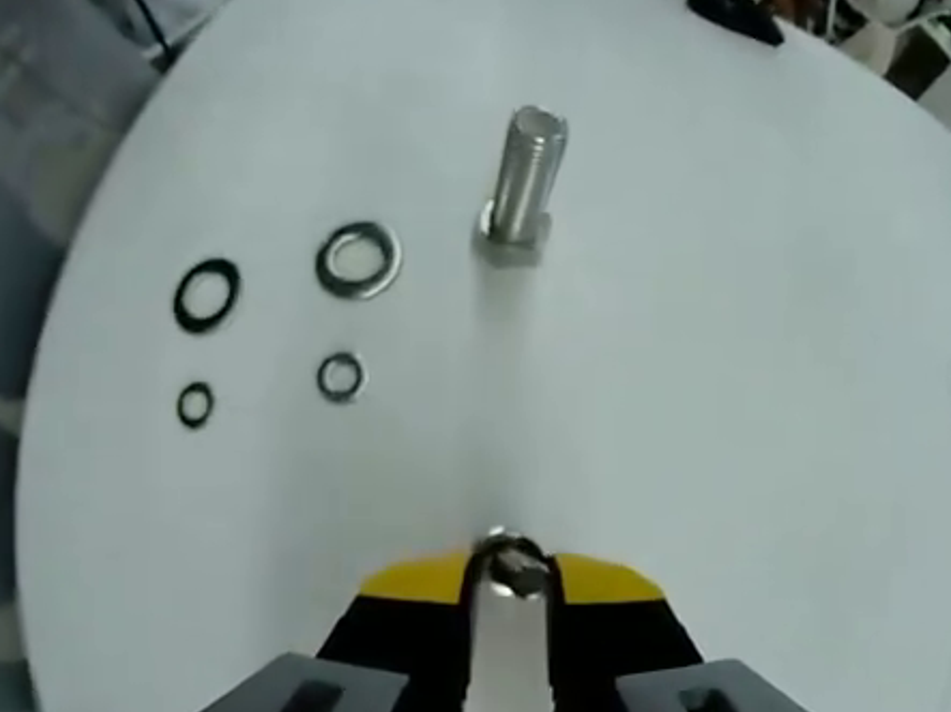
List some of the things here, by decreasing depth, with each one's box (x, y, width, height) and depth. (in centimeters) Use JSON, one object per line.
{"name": "metal washer", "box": [316, 221, 85, 79], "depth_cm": 17.9}
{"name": "silver metal bolt", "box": [477, 105, 90, 161], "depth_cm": 16.6}

